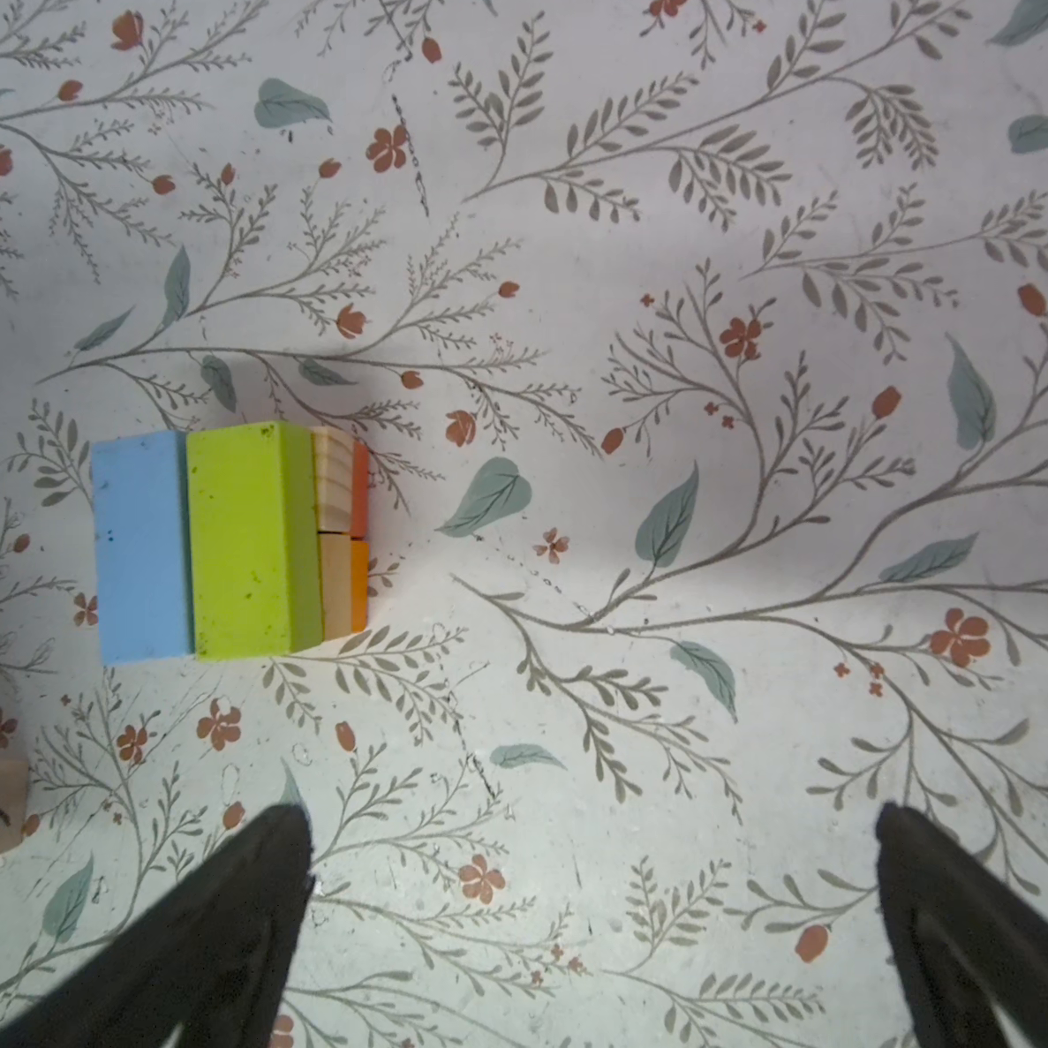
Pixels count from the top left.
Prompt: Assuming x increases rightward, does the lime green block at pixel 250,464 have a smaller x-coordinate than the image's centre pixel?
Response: yes

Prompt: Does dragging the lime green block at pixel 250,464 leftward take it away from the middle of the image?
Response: yes

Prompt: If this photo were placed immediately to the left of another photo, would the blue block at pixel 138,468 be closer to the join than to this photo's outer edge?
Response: no

